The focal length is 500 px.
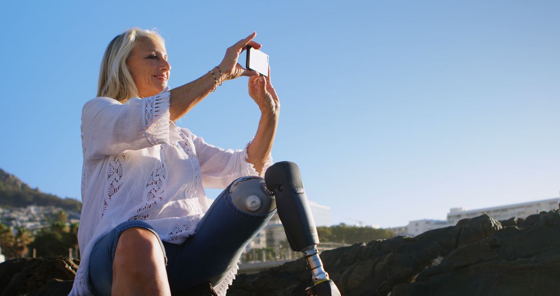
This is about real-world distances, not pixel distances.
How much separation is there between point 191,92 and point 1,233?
6360 cm

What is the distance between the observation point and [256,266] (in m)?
31.1

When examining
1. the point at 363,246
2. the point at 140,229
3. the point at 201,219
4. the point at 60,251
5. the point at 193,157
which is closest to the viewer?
the point at 140,229

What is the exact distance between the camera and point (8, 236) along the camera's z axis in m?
57.9

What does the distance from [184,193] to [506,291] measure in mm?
1552

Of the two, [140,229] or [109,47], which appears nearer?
[140,229]

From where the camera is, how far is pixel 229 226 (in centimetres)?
217

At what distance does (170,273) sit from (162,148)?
2.14ft

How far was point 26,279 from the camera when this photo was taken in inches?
143

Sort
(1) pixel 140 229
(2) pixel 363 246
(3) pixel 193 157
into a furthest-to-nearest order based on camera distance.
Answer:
1. (2) pixel 363 246
2. (3) pixel 193 157
3. (1) pixel 140 229

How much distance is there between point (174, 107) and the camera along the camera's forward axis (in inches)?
88.8

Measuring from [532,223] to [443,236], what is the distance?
699 mm

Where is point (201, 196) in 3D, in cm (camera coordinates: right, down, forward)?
(-41, 25, 262)

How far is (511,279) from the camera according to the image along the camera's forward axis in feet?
7.43

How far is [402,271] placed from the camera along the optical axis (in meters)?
2.76

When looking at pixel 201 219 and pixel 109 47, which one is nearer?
pixel 201 219

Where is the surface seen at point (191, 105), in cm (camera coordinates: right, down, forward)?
(-41, -20, 229)

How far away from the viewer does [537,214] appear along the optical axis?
11.2 feet

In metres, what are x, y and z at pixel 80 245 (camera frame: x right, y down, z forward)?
(-0.98, 0.48, 2.47)

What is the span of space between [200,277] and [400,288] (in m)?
0.97

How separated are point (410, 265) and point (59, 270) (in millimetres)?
2551

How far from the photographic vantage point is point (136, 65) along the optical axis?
107 inches

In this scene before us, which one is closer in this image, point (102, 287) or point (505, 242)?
point (102, 287)
